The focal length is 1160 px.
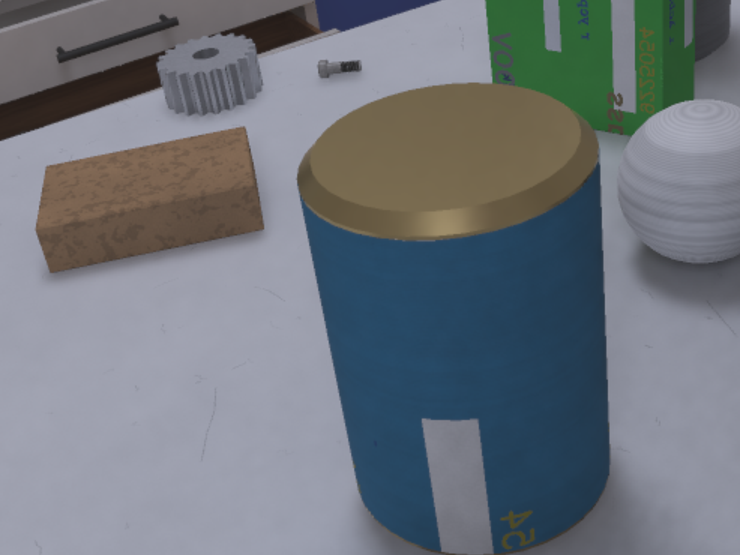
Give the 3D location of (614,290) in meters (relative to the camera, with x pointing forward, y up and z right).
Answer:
(0.410, -0.004, 0.086)

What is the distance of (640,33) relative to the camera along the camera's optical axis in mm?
471

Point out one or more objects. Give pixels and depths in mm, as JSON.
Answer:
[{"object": "ball", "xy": [701, 180], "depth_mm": 380}, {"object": "box", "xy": [147, 200], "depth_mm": 468}, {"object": "bolt", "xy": [338, 68], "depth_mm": 594}]

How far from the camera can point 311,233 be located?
28.1 cm

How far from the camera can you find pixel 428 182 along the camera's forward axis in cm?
26.8

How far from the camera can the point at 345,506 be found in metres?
0.340

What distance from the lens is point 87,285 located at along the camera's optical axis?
46.2 cm

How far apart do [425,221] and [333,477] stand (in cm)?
12.1

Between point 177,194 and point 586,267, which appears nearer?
point 586,267

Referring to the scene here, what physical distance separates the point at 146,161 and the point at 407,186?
255 mm

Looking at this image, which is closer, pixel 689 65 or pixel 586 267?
pixel 586 267

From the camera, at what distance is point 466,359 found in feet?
0.899

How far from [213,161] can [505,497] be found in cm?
23.9

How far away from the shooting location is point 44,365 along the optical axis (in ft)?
1.380

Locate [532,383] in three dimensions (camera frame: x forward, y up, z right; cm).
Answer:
(28.2, -2.6, 3.9)

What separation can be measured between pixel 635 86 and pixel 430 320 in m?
0.253

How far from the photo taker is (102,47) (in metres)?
1.419
